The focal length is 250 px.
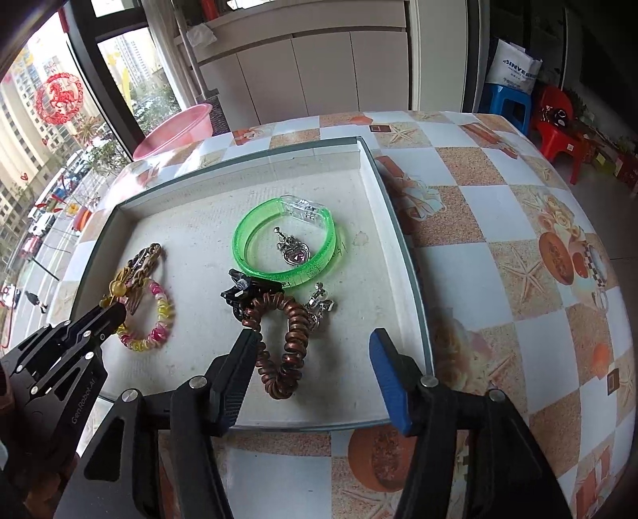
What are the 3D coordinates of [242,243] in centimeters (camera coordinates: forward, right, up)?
(17.2, -5.1, 2.1)

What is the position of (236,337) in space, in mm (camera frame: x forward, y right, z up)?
(148, -49, -41)

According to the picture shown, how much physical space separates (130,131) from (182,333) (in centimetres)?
112.9

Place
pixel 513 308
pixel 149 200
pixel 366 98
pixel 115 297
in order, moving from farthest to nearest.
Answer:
pixel 366 98
pixel 149 200
pixel 115 297
pixel 513 308

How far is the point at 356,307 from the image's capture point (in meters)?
0.147

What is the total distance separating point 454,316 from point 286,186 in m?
0.175

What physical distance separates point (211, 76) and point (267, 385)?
145.5 cm

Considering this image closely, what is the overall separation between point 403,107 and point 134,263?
1463 mm

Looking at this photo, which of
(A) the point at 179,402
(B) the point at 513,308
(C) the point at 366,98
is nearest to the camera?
(A) the point at 179,402

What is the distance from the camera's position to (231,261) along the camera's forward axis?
7.07 inches

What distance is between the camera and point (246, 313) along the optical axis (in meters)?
0.138

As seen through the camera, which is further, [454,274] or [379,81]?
[379,81]

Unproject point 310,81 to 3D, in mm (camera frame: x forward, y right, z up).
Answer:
(1000, -9, 998)

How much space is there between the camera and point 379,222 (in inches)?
6.69

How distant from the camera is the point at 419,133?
23.8 centimetres

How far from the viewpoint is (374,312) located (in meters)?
0.143

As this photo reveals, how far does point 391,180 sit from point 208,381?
8.14 inches

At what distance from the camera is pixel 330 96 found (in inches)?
42.35

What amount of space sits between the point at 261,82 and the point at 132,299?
4.332 ft

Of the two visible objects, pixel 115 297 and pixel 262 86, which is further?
pixel 262 86

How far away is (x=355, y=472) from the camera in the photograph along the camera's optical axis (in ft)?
0.324

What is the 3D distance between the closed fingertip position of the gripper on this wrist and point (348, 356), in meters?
0.022

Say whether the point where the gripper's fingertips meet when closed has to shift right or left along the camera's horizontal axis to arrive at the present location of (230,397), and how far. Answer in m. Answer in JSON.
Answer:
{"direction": "left", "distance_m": 0.029}

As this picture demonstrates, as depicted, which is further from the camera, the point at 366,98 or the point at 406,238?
the point at 366,98

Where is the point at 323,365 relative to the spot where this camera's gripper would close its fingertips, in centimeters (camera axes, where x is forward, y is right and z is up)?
(0.3, 0.5, -1.6)

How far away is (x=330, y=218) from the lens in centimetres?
16.5

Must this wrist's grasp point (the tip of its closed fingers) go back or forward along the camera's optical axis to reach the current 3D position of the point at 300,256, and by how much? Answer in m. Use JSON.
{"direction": "forward", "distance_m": 0.034}
